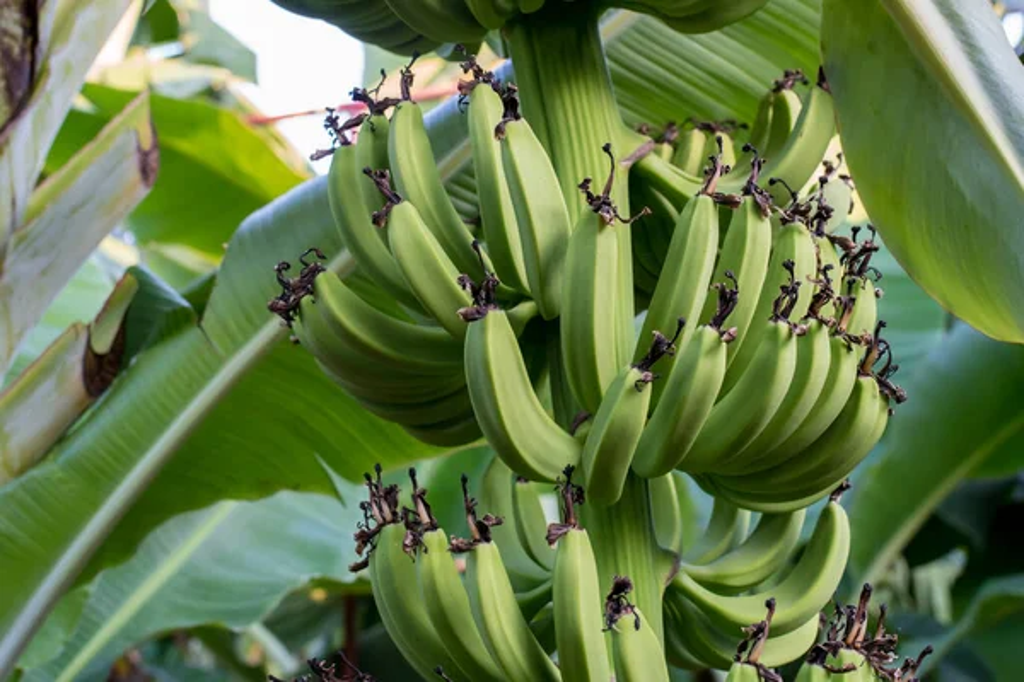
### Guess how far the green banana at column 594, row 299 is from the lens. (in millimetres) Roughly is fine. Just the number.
991

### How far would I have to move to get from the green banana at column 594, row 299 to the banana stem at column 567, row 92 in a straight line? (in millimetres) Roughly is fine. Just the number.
156

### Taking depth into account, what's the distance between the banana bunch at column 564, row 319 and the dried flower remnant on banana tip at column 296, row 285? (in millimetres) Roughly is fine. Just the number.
175

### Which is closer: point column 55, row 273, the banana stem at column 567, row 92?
banana stem at column 567, row 92

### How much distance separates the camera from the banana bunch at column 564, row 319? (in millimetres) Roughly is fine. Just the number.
1005

